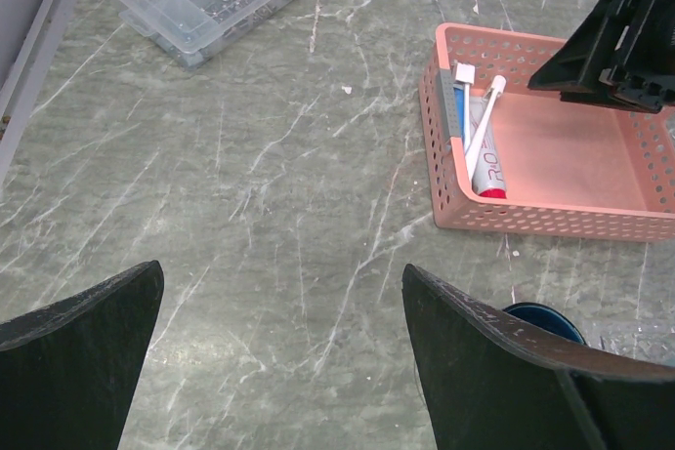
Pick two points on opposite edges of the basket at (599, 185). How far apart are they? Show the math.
Actual size ≈ 28.6 cm
Opposite edges: (423, 124), (671, 141)
Size in the image = √((671 − 423)² + (141 − 124)²) = 249 px
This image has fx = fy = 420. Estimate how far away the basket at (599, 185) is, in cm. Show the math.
Distance = focal length × actual size ÷ size in the image = 420 × 28.6 ÷ 249 = 48.2 cm
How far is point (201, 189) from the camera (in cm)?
41.7
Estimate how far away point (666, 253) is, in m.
0.472
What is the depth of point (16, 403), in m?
0.073
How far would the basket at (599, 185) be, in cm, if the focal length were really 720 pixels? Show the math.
Distance = focal length × actual size ÷ size in the image = 720 × 28.6 ÷ 249 = 82.7 cm
